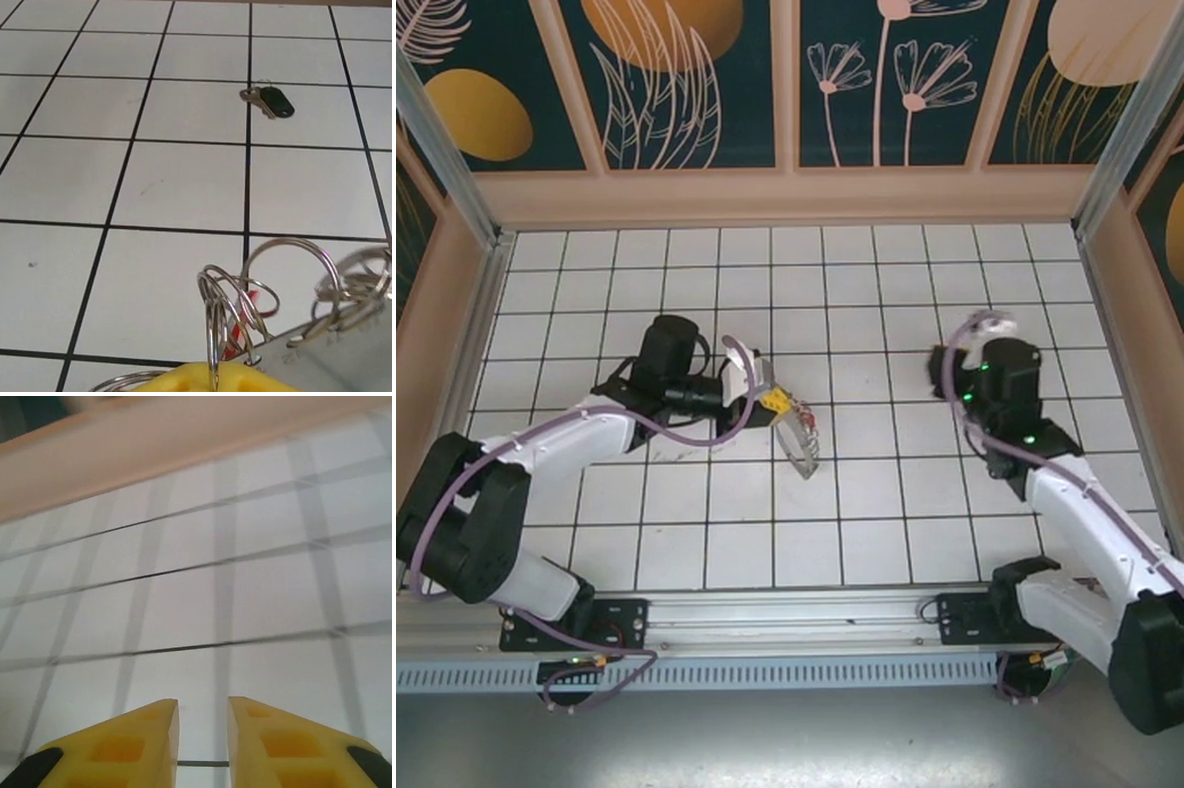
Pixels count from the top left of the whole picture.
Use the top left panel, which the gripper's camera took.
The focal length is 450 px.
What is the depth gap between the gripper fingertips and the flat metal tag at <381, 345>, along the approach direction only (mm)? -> 15 mm from the fingertips.
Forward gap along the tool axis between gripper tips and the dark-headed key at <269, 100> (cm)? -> 36.4 cm ahead.
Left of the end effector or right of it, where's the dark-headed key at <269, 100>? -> Right.
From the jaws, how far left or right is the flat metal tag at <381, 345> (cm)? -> My estimate is 4.1 cm right.
